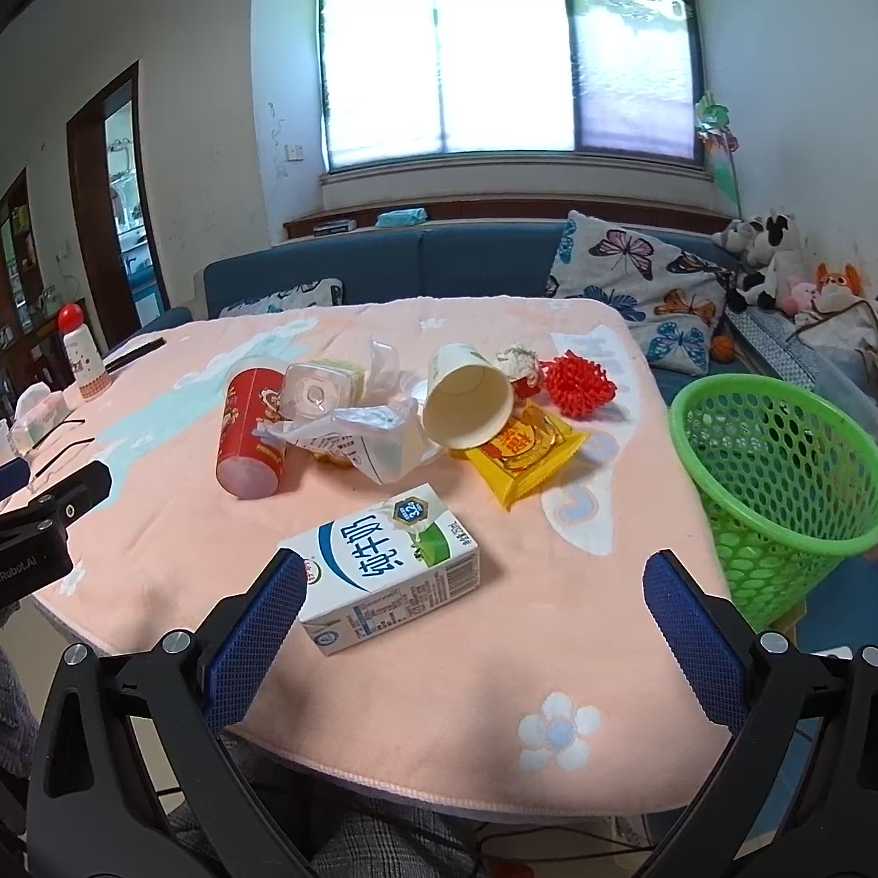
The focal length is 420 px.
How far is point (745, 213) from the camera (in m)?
1.249
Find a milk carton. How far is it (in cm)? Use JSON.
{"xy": [390, 567], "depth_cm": 21.1}
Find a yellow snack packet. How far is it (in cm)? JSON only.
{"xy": [526, 448], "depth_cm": 31.7}
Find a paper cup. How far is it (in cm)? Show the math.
Position in the image: (467, 404)
Endpoints: (427, 392), (513, 405)
Apparent span = √((513 − 427)² + (405 − 392)²) = 87 px
Real span ≈ 6.9 cm
Depth = focal length × real span ÷ apparent span = 420 × 6.9 ÷ 87 = 33.3 cm
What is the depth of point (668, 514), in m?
0.285
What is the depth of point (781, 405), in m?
0.411
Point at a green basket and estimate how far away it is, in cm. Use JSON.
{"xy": [782, 473], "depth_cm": 43.7}
